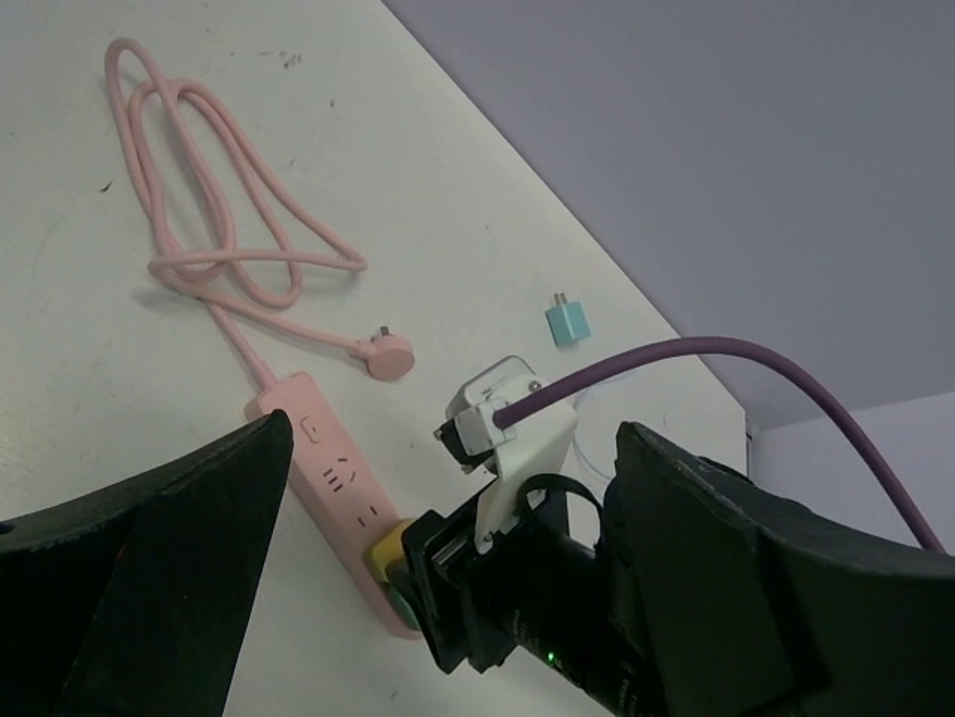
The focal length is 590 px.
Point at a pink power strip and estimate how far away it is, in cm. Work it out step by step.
Pixel: (339, 492)
Edges: (319, 527), (381, 488)
Apparent span = √((381 - 319)² + (527 - 488)²) = 73 px
Real span ≈ 4.9 cm
Depth = focal length × real span / apparent span = 590 × 4.9 / 73 = 39.6 cm
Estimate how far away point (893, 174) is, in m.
0.612
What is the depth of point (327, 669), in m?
0.378
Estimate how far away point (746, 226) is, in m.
0.712
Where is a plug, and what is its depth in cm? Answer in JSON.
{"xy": [564, 317], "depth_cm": 64.4}
